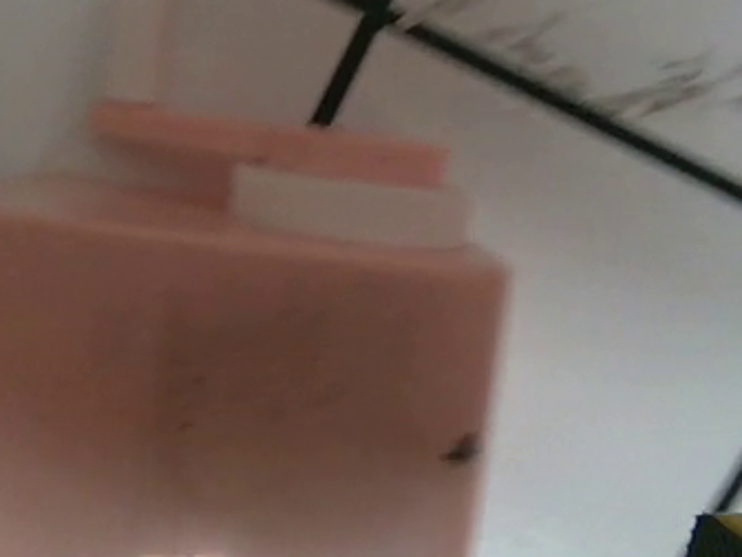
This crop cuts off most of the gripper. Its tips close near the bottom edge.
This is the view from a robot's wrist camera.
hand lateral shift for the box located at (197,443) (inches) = 0.3 to the left
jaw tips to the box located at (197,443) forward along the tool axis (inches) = 0.6
